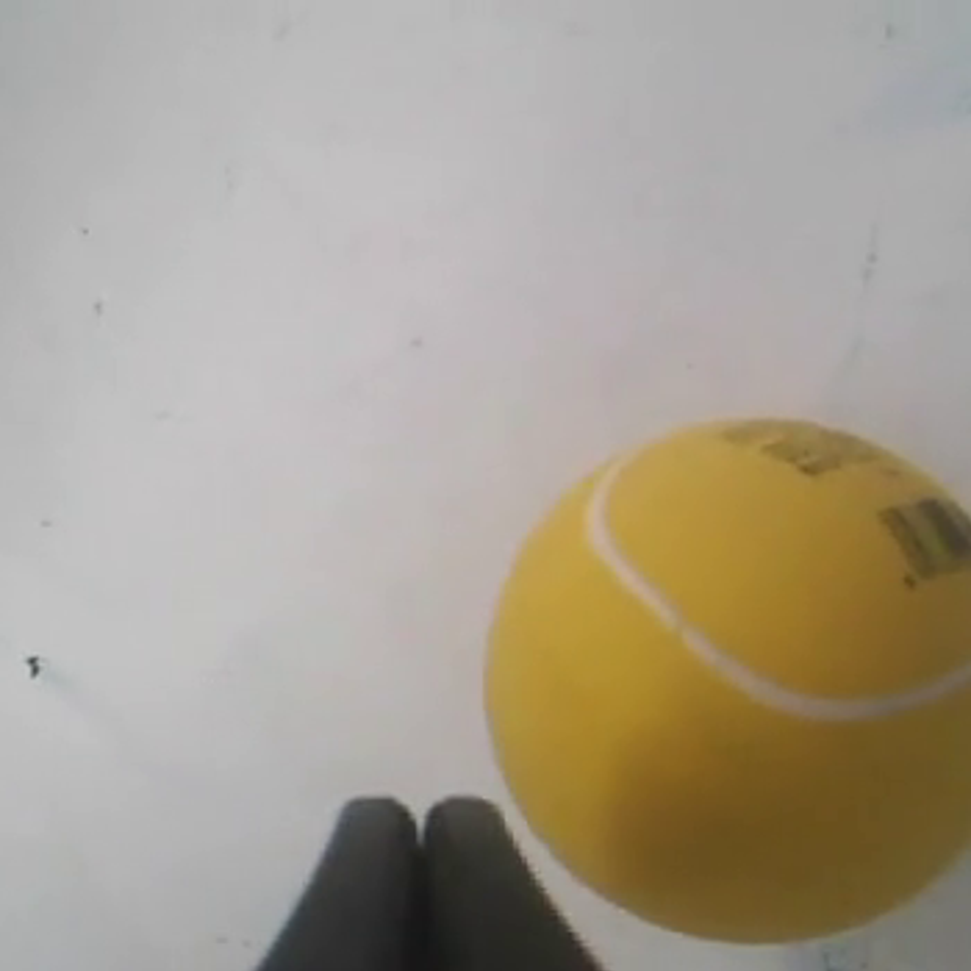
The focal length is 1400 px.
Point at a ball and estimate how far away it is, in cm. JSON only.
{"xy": [761, 658], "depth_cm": 14.0}
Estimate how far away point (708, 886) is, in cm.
14.7
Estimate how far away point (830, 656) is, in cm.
13.9
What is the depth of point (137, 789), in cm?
21.3
